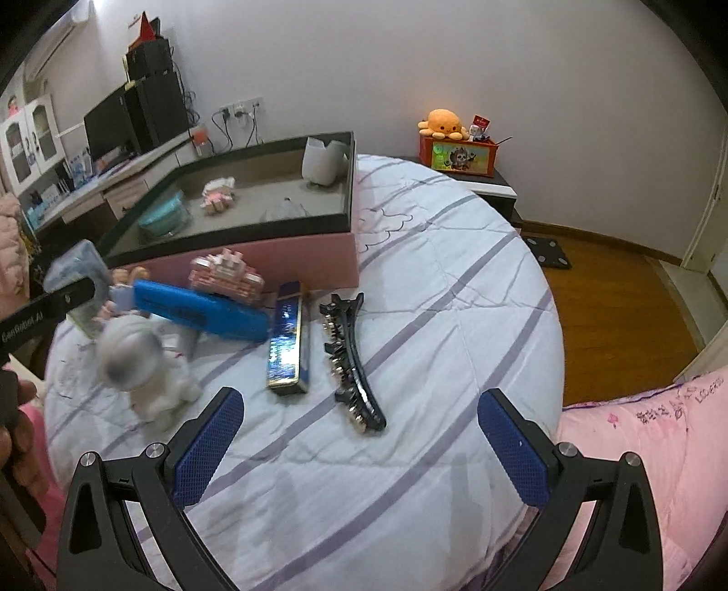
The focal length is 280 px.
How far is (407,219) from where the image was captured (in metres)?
0.258

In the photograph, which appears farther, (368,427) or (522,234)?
(522,234)

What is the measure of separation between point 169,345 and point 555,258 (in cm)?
166.2

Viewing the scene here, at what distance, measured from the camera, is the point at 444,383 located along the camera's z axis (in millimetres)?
148

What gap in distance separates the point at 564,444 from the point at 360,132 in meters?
1.401

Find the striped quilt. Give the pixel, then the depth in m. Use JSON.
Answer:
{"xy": [432, 318], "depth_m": 0.178}

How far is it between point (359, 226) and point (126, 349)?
214 millimetres

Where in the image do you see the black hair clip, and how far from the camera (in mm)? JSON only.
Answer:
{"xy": [353, 364], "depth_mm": 149}

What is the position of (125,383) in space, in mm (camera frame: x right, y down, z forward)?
(-129, 40, 112)

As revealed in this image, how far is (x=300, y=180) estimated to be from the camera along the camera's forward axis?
337 mm

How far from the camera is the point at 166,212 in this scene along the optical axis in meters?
0.259

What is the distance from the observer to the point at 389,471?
0.119m

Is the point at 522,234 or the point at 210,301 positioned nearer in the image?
the point at 210,301

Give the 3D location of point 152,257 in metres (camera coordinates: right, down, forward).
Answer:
(-0.164, -0.043, 0.177)

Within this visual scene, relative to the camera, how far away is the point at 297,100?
3.337ft

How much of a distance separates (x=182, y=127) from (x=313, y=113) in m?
0.672

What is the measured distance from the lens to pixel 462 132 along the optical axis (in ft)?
3.082

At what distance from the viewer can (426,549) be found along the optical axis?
0.299 ft

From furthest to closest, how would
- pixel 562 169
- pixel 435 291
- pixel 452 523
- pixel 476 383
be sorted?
pixel 562 169, pixel 435 291, pixel 476 383, pixel 452 523
